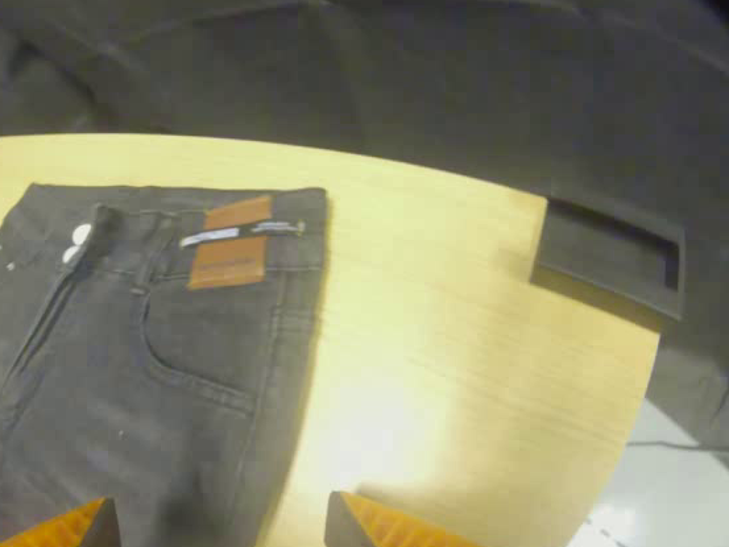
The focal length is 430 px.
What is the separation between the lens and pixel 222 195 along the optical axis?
252 mm

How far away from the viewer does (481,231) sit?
0.736ft

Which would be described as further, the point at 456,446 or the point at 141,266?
the point at 141,266

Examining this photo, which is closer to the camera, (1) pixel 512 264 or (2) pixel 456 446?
(2) pixel 456 446

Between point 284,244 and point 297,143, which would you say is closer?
point 284,244

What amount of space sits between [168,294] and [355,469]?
0.448 ft

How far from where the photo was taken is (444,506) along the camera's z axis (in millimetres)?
154

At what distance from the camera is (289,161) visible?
10.66 inches

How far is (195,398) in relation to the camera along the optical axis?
0.169 meters

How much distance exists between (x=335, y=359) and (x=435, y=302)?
0.058m

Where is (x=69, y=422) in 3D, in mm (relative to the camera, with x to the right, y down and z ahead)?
(-149, 88, 165)

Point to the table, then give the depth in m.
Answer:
(452, 367), 0.187 m

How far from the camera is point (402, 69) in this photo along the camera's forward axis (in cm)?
45.6

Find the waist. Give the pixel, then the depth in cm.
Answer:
[174,216], 23.8 cm

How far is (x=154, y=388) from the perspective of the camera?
17.3cm

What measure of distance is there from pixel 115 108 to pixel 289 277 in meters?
0.725

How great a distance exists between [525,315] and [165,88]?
0.649 m

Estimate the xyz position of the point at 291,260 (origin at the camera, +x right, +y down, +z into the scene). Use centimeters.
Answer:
(-3.6, -0.7, 20.7)

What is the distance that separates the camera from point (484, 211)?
23.1cm

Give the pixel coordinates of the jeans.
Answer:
[107, 367]
